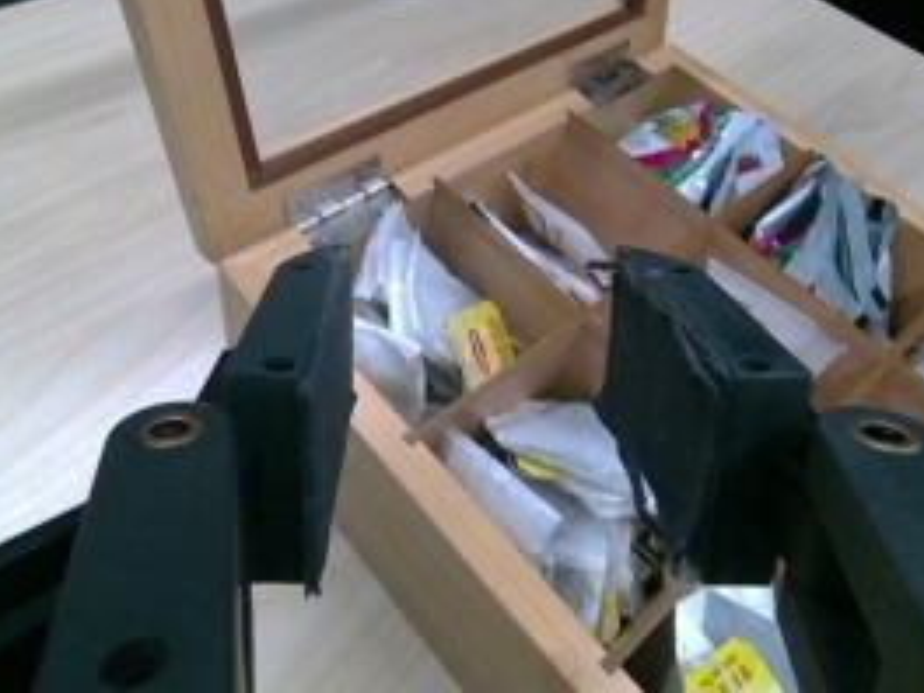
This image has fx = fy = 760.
Regarding the picture, is the lid seen at (344, 36) down or up from the hinge seen at (334, 211)? Answer in JSON.
Answer:
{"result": "up"}
Suppose the fingers open to 5 centimetres. Is the hinge seen at (334, 211) narrow enough to slip between them? Answer in JSON.
Answer:
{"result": true}
